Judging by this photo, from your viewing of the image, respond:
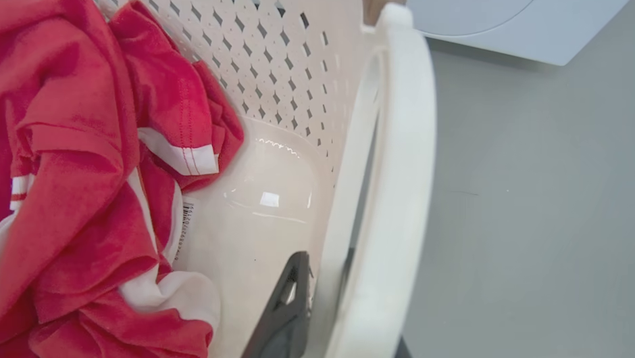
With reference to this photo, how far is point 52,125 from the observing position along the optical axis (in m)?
0.157

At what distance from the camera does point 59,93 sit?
0.537 feet

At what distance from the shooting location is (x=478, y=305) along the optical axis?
221 millimetres

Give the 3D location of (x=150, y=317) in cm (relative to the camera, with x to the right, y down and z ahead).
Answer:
(-8.9, 7.3, 16.6)

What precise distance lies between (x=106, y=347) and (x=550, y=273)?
28.3 centimetres

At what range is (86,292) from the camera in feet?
0.511

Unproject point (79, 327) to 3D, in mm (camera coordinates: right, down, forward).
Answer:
(-124, 76, 161)

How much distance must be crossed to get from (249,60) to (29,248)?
0.149 metres

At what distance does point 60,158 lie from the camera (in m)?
0.156

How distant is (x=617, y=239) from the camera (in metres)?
0.228

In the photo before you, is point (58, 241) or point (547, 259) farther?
point (547, 259)

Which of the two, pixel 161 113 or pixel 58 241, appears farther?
pixel 161 113

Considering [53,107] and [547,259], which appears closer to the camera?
[53,107]

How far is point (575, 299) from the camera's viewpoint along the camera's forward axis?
218 mm

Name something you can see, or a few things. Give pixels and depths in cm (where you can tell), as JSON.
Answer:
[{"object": "small white tag", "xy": [187, 222]}, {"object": "red garment", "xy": [57, 162], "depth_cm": 15.5}]

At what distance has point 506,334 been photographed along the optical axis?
0.701ft

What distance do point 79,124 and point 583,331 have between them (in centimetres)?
32.9

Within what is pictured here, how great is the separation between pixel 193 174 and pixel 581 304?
280mm
